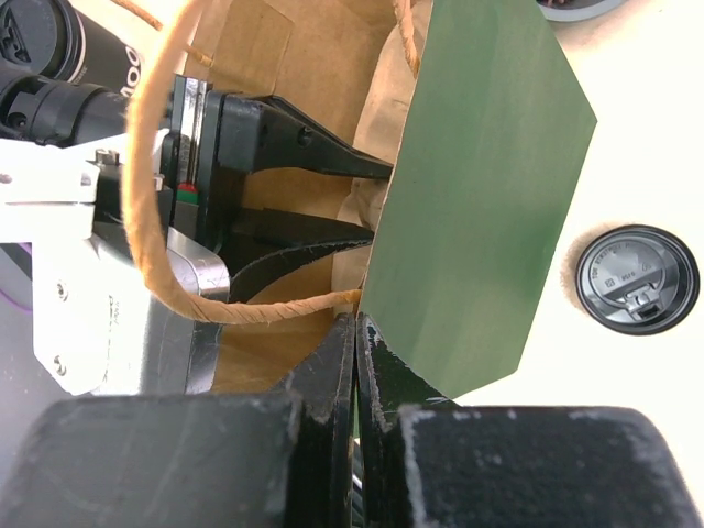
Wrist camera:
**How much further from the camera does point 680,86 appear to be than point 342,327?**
~24.0 centimeters

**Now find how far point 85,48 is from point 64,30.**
~1.9 centimeters

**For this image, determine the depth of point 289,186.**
~25.7 centimeters

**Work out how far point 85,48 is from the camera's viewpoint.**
~37.8 centimeters

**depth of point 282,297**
~26.0 centimeters

